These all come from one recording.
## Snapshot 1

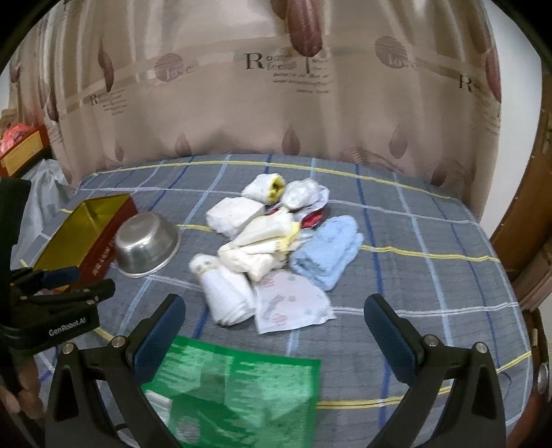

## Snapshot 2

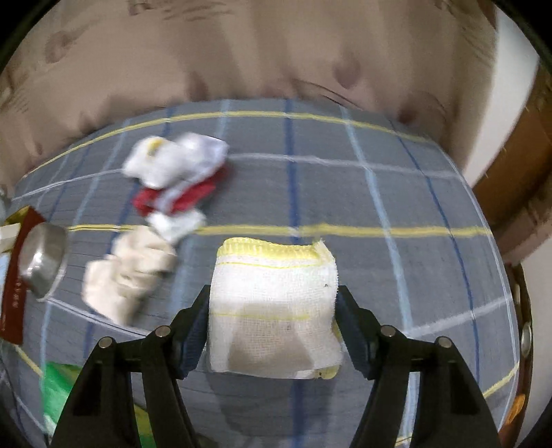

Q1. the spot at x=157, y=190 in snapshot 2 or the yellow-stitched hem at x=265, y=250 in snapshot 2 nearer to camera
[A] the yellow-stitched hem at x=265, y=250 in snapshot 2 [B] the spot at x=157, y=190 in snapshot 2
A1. [A]

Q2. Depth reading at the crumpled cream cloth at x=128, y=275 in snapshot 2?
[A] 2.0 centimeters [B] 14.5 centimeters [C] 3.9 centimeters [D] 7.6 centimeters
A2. [B]

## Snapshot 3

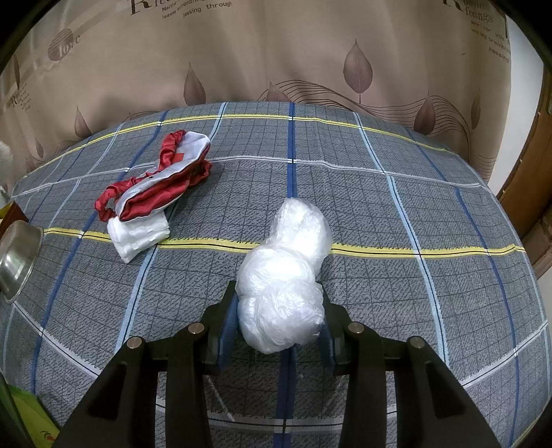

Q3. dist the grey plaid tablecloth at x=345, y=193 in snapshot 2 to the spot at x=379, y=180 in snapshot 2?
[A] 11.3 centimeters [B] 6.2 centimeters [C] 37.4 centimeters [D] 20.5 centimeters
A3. [B]

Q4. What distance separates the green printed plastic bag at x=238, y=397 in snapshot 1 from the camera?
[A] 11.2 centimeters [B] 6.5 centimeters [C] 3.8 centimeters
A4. [A]

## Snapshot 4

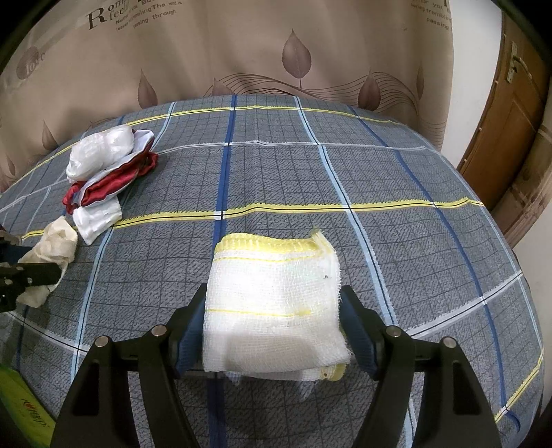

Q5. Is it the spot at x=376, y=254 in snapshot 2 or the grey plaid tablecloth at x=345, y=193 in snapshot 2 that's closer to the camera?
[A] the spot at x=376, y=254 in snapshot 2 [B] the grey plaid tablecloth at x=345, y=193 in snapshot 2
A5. [A]

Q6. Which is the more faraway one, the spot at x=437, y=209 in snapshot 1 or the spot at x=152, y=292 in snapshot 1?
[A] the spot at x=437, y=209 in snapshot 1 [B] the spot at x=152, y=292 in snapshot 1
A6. [A]

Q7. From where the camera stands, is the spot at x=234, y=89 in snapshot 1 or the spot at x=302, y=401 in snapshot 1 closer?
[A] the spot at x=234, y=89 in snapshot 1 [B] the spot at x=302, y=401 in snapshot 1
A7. [B]

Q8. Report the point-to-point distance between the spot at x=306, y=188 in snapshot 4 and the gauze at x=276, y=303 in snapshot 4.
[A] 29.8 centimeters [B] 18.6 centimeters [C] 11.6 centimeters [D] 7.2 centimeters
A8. [C]

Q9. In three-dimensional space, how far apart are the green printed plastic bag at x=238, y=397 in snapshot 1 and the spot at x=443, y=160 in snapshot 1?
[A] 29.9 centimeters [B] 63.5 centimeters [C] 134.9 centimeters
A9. [B]

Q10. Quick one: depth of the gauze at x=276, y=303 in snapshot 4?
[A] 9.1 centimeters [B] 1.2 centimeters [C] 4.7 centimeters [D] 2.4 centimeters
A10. [A]

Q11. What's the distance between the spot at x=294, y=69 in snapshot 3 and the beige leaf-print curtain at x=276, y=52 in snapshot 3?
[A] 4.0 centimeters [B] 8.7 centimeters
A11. [A]

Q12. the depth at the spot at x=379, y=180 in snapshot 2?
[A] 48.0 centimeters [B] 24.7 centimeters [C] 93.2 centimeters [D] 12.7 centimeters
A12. [B]

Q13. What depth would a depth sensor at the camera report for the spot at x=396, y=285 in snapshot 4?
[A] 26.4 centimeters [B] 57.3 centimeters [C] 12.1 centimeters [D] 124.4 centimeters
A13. [C]

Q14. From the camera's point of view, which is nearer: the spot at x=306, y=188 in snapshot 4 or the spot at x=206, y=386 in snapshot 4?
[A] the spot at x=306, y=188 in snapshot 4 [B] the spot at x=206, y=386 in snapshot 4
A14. [B]

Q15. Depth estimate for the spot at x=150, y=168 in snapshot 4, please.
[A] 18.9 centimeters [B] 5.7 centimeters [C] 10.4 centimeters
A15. [A]

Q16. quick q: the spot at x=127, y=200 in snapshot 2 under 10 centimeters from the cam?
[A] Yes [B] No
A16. [B]

